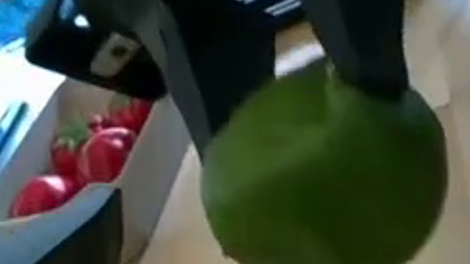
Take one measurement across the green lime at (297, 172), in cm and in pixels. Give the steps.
True size: about 4.7 cm
Edges: (209, 146), (438, 216)
Apparent size = sqrt((438 - 209)^2 + (216 - 146)^2) = 239 px
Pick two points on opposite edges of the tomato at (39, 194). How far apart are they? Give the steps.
True size: about 5.3 cm
Edges: (14, 203), (78, 182)
Apparent size = sqrt((78 - 14)^2 + (203 - 182)^2) = 67 px
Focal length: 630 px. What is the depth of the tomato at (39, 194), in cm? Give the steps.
Depth = focal length * true size / apparent size = 630 * 5.3 / 67 = 49.8 cm
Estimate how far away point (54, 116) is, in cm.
63.6
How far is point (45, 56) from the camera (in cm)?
21.5
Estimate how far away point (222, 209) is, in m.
0.121
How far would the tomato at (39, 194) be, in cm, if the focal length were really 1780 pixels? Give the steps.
Depth = focal length * true size / apparent size = 1780 * 5.3 / 67 = 140.8 cm
